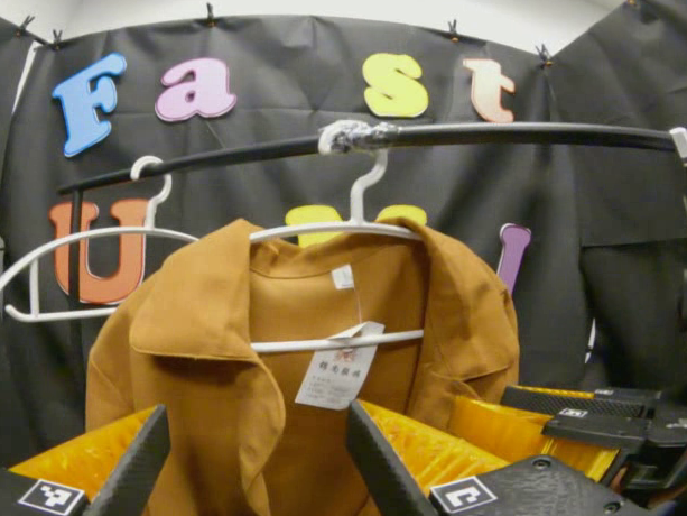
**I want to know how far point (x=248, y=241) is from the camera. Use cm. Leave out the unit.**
22.1

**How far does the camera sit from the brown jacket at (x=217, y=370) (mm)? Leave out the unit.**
199

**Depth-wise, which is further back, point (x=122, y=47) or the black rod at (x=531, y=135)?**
point (x=122, y=47)

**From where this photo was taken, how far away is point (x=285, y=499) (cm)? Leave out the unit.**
25.1

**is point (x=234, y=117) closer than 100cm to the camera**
Yes.

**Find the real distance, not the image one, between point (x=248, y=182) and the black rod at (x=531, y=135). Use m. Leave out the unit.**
0.698

